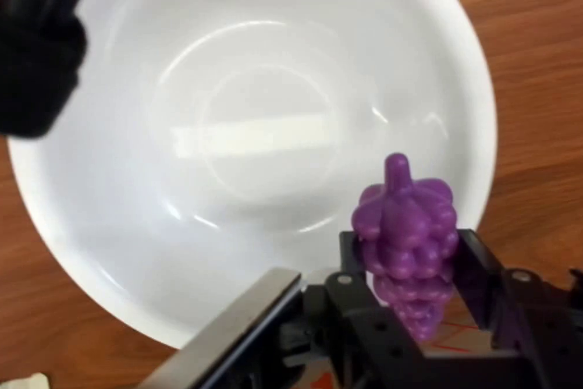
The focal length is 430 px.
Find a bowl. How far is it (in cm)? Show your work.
Position in the image: (482, 116)
Opposite edges: (14, 174), (493, 174)
Size in pixels = 493 - 14 = 479 px
Actual size ≈ 20.7 cm
Depth = focal length * actual size / size in pixels = 430 * 20.7 / 479 = 18.6 cm
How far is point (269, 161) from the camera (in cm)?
24.9
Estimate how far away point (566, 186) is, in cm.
27.9
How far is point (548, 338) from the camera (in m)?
0.093
